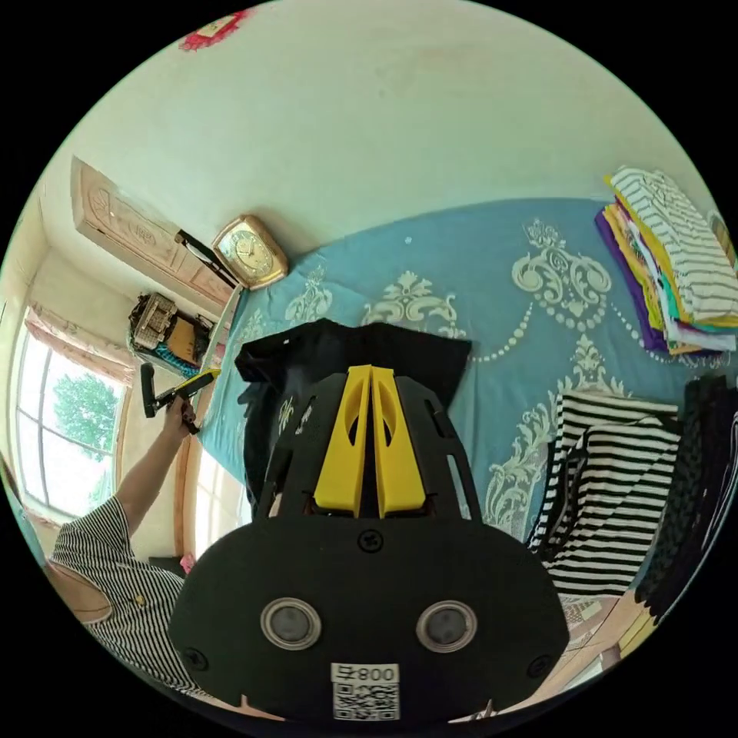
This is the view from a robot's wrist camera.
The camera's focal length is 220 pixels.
sensor-to-point (201, 271) distance (cm) = 131.8
viewer distance to point (383, 250) (cm) = 65.5
camera-to-point (177, 371) distance (cm) = 197.0
point (196, 470) distance from viewpoint (cm) = 242.3
point (474, 400) distance to camera (cm) = 38.5
more distant: point (382, 241) or point (233, 308) = point (233, 308)
point (177, 371) to point (233, 308) dist (cm) = 179.2
